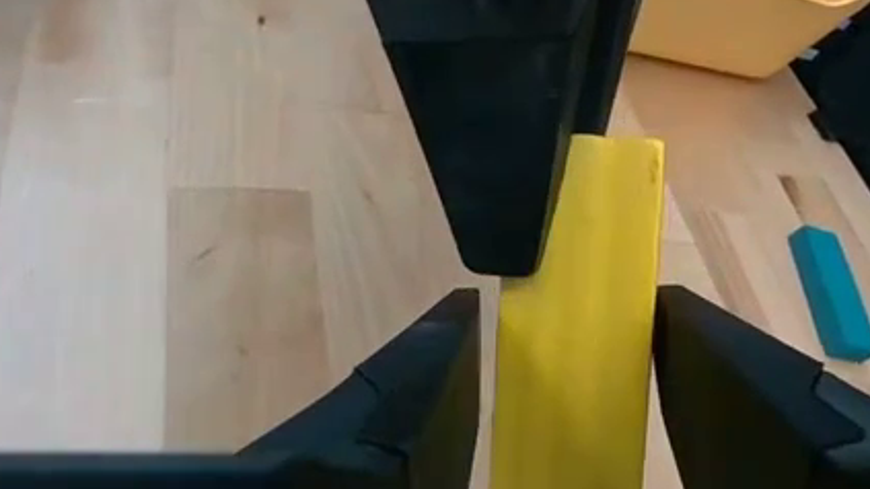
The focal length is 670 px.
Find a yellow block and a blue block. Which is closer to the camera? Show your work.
Yellow block: at (574, 309), depth ≈ 10.1 cm
Blue block: at (831, 290), depth ≈ 33.5 cm
Compare the depths: 10.1 < 33.5
Closer to the camera: yellow block
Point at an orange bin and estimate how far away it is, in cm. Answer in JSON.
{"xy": [739, 9], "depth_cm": 38.4}
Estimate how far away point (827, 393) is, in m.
0.068
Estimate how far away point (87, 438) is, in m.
0.175
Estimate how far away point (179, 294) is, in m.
0.208
